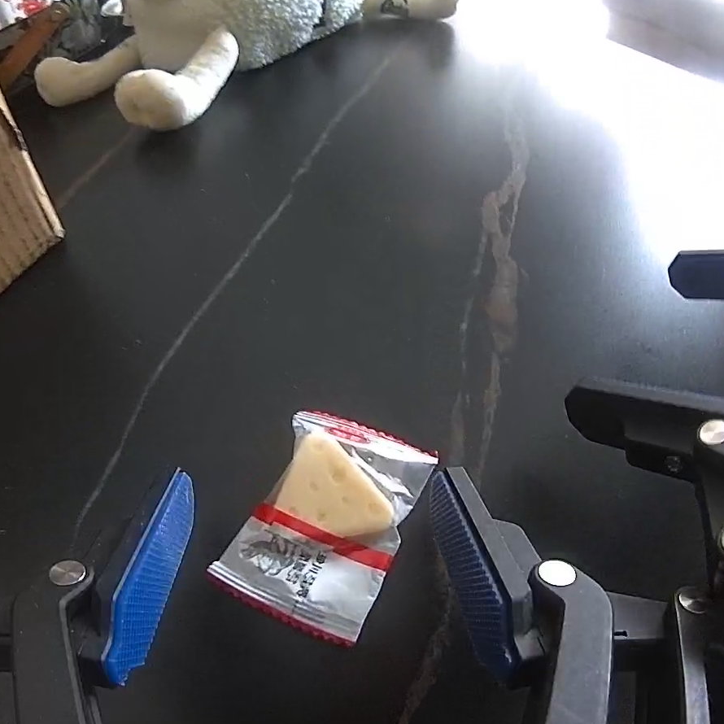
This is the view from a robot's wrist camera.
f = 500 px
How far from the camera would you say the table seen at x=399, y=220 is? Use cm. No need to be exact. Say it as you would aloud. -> Twenty-one centimetres.
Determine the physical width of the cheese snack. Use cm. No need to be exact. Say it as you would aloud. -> Four centimetres.
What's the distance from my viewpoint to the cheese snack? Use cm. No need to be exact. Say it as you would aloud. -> Thirteen centimetres.
